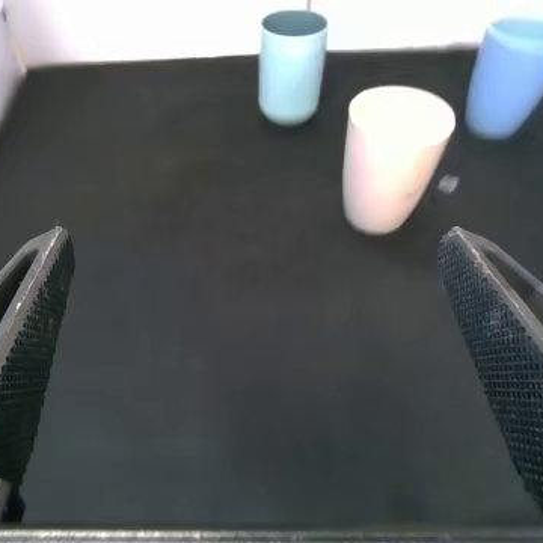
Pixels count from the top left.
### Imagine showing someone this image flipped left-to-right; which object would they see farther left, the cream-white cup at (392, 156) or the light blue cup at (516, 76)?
the light blue cup

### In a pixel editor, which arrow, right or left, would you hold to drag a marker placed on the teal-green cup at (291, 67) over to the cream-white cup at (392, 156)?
right

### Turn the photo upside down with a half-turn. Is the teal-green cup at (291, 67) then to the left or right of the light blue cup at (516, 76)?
right

